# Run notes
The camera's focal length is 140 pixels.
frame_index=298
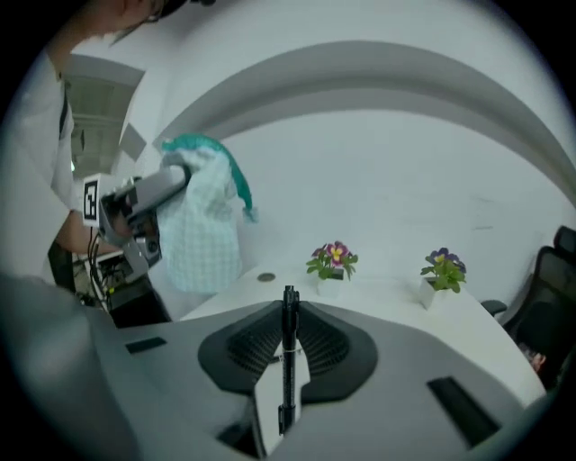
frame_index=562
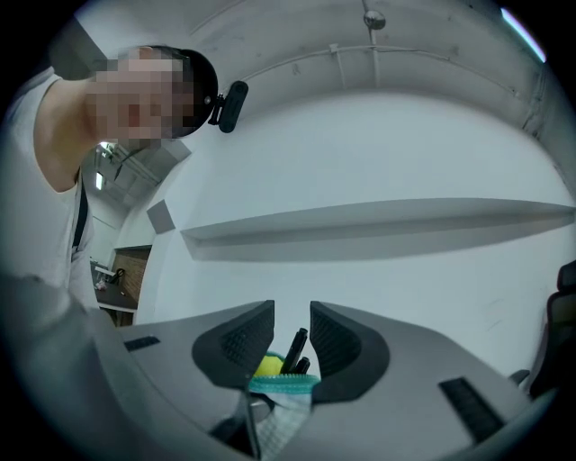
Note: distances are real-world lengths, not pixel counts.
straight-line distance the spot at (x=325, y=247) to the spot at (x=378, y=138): 600 mm.
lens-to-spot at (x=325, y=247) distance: 552 mm.
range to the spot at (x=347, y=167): 491 mm.
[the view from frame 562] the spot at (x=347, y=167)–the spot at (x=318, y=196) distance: 186 mm.
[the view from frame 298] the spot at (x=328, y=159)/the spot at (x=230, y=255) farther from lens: The spot at (x=328, y=159).
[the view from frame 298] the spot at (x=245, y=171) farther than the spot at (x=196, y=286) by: 391 mm.
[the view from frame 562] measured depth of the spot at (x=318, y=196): 475 mm.
